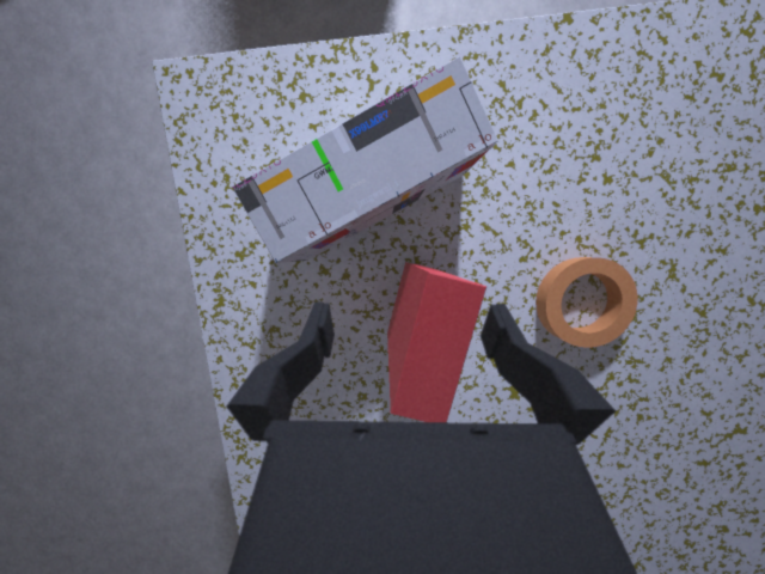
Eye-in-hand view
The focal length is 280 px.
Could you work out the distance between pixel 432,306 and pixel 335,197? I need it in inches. 5.5 inches
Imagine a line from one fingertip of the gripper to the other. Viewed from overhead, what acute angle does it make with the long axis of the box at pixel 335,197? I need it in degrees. 28 degrees
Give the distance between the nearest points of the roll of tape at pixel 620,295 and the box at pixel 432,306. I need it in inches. 5.6 inches
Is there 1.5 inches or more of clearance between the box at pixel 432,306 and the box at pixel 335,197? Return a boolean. true
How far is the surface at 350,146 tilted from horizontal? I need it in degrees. 0 degrees
